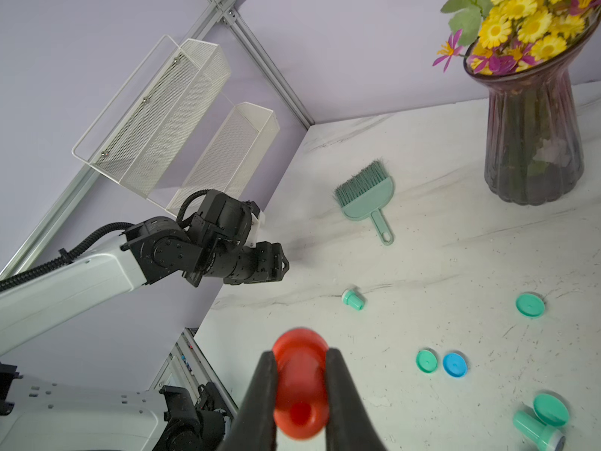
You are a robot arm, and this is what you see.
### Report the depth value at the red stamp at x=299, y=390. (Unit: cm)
7.3 centimetres

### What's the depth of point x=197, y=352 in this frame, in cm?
66.3 centimetres

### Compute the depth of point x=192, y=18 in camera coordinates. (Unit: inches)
23.6 inches

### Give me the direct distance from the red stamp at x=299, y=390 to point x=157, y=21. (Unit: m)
0.751 metres

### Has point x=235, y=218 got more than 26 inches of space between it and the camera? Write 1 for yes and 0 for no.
0

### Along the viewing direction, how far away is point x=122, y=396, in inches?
14.6 inches

